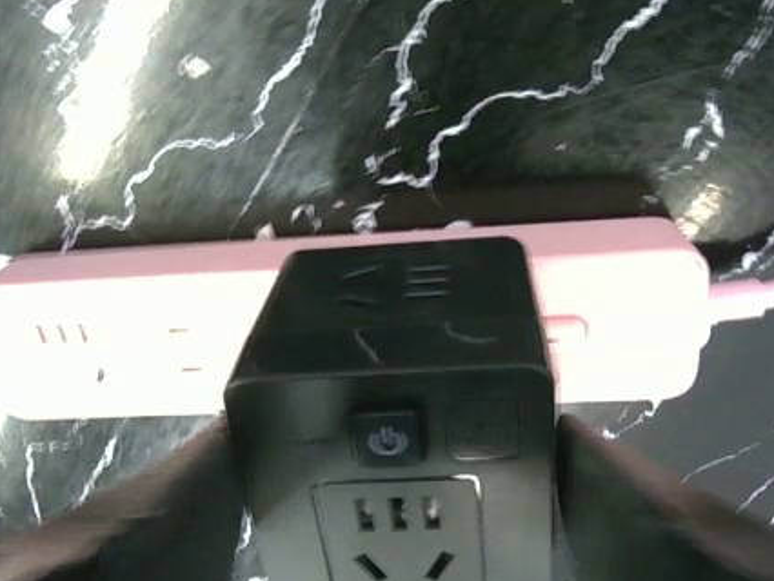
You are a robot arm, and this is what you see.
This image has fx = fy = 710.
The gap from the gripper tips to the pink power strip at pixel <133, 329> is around 0.091 m.
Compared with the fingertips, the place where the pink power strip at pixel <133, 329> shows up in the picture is higher.
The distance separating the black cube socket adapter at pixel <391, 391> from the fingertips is 0.028 m.
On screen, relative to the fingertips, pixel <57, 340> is higher.
